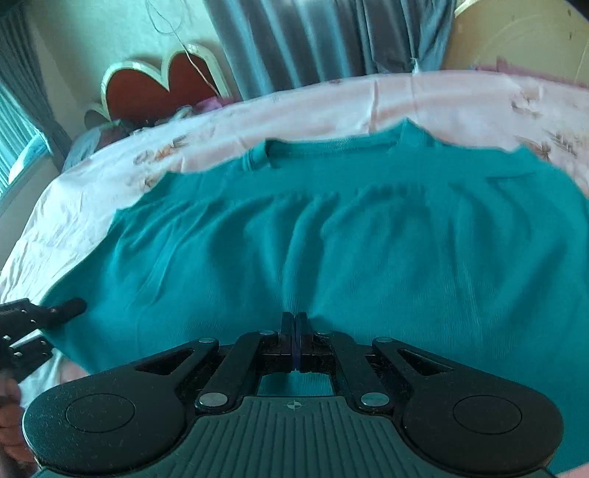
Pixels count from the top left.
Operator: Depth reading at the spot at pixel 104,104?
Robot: 147.9 centimeters.
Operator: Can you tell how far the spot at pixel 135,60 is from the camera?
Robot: 125.4 centimeters.
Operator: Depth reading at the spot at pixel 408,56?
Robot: 104.0 centimeters.
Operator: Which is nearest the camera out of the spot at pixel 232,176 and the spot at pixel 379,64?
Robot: The spot at pixel 232,176.
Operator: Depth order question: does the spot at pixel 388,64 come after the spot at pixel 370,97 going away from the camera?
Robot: Yep.
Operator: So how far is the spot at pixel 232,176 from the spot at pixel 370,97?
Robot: 21.9 centimeters.
